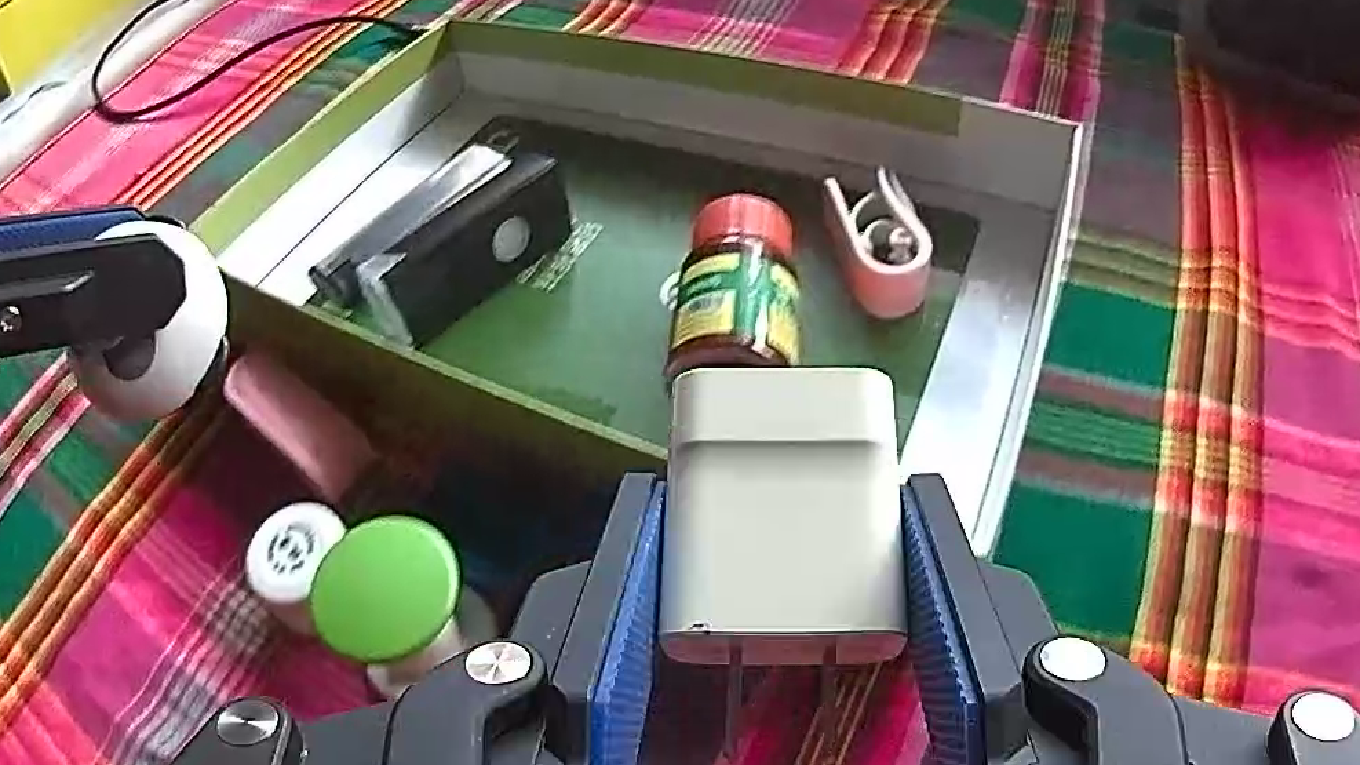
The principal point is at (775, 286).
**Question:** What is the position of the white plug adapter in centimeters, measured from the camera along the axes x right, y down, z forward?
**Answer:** (0.2, 2.9, 10.8)

